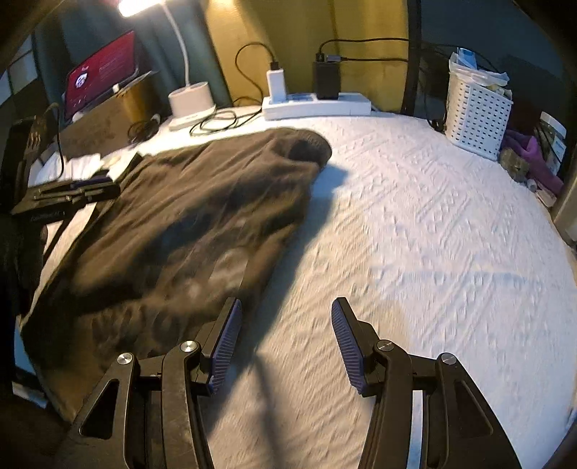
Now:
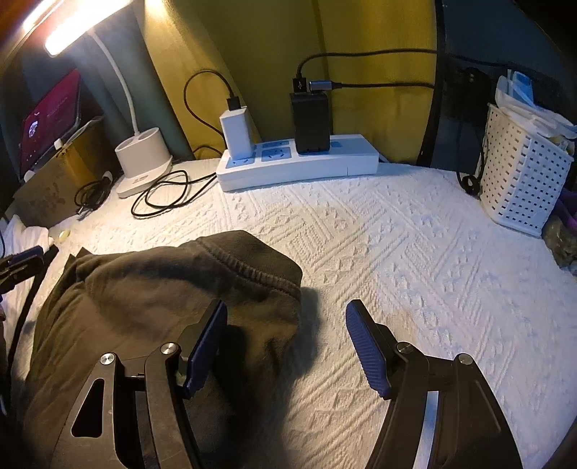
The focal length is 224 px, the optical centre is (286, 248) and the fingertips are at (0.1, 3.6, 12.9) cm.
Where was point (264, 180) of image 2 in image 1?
[295, 114]
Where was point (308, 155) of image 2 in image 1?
[325, 100]
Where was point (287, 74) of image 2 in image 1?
[311, 50]
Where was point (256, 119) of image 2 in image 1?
[287, 79]
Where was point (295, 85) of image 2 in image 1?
[317, 57]
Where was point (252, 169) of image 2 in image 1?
[288, 106]
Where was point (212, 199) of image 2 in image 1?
[258, 124]
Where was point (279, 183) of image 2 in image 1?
[304, 116]
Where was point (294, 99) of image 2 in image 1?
[316, 65]
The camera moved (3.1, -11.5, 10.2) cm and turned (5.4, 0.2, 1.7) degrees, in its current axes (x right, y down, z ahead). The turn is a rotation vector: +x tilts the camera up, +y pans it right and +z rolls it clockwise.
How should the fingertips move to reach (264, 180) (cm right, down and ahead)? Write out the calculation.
Same point in image 1: (295, 114)
Lens distortion: too large to triangulate
Depth by eye ~ 23.8 cm
Right of the camera ~ -2.4 cm
Down from the camera ~ -7.4 cm
Offset = (right, down, depth) - fingertips = (-2.4, -7.4, 23.8) - (0.1, 3.6, 12.9) = (-2.5, -11.0, 10.9) cm
Between the fingers? no
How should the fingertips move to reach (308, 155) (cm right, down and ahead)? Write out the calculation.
Same point in image 1: (325, 100)
Lens distortion: too large to triangulate
Depth by eye ~ 22.9 cm
Right of the camera ~ 2.4 cm
Down from the camera ~ -10.1 cm
Offset = (right, down, depth) - fingertips = (2.4, -10.1, 22.9) - (0.1, 3.6, 12.9) = (2.3, -13.7, 10.0) cm
Between the fingers? no
